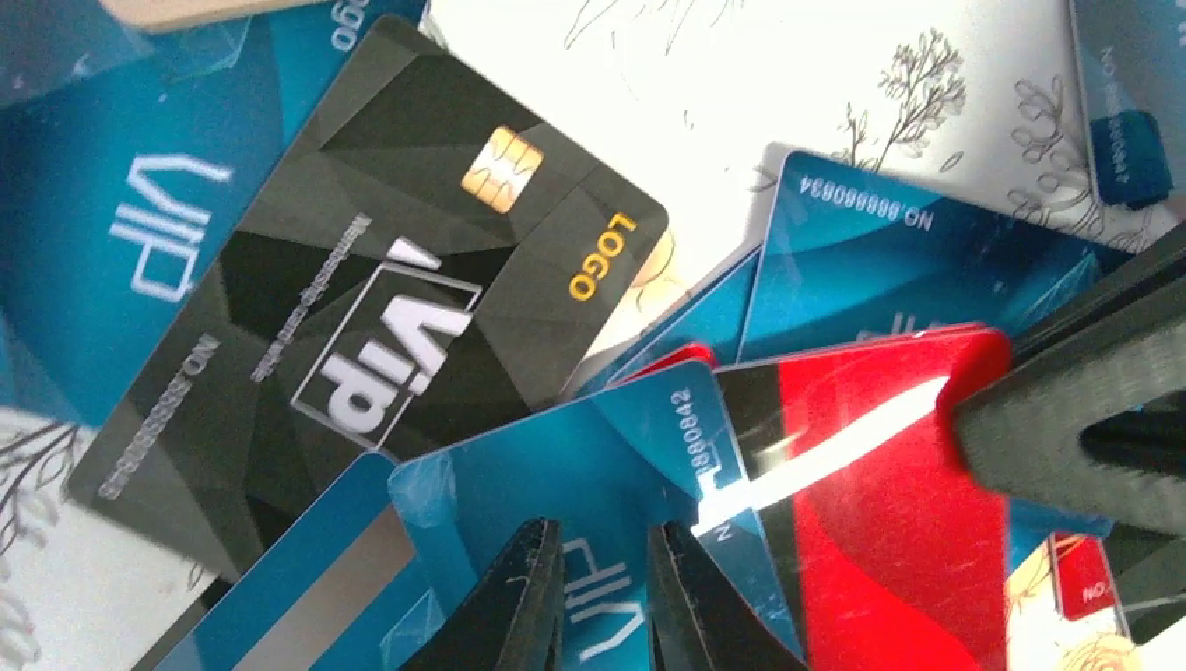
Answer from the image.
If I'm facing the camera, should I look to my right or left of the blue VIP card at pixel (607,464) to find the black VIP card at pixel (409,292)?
Right.

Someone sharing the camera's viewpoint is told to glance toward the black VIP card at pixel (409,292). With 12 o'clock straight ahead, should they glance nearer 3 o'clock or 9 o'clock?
9 o'clock.

